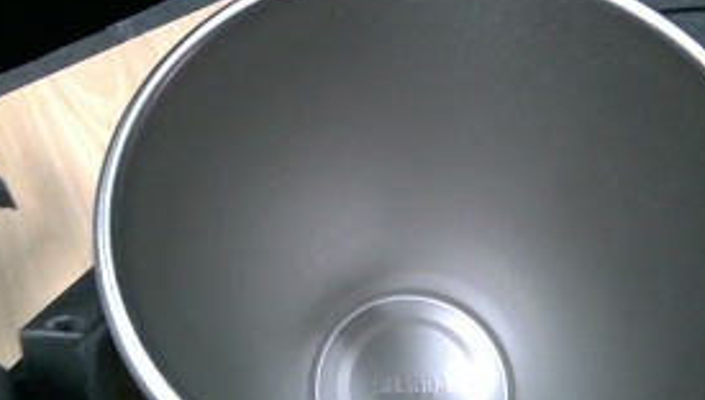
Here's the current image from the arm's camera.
Seen from the camera, the spot at pixel x=24, y=29 lies at a depth of 87 cm.
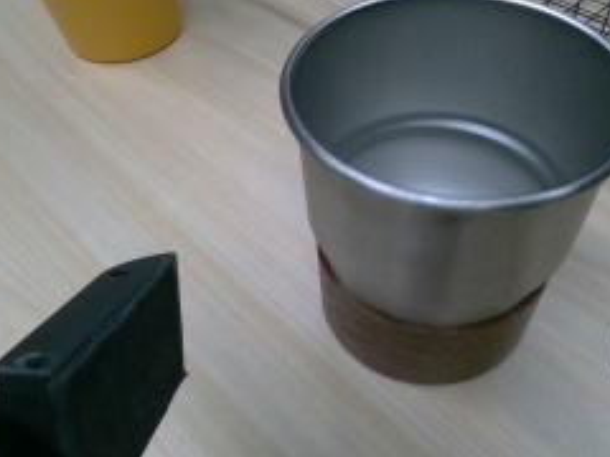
Seen from the camera, the spot at pixel x=214, y=344 lies at a depth of 18 cm.
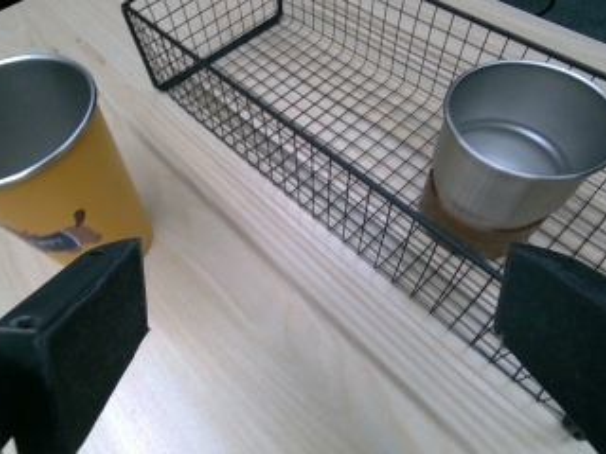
Seen from the camera, the silver cup near x=517, y=156 lies at a depth of 24 cm.
